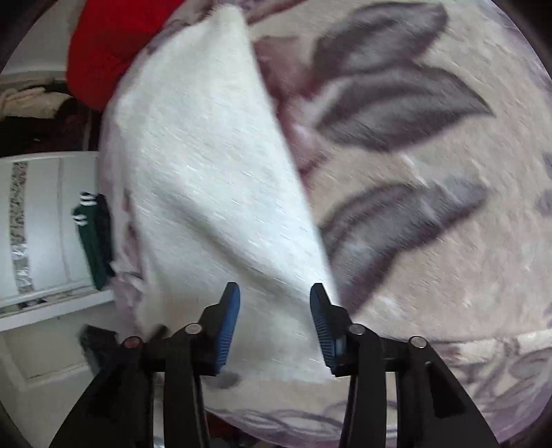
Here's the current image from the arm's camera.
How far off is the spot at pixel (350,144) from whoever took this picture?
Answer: 8.4in
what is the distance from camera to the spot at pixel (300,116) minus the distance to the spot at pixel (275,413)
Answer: -3.0in
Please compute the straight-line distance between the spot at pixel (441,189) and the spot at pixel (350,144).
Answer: 4.5in
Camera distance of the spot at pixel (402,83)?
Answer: 5.9in
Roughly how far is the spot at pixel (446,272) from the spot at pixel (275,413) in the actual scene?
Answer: 15.2in
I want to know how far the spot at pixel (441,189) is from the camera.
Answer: 6.5in
